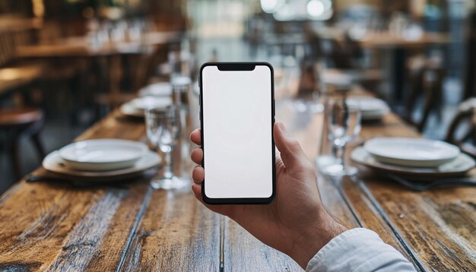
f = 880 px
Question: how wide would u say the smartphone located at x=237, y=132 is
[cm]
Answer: 7.3cm

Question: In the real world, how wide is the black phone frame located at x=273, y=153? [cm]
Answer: 7.4cm

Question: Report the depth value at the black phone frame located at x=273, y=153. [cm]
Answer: 90.2cm

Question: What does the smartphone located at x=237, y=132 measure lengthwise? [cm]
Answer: 14.5cm

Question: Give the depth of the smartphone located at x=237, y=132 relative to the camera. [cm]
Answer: 91.4cm

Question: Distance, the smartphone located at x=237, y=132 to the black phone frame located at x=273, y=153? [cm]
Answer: 4.4cm

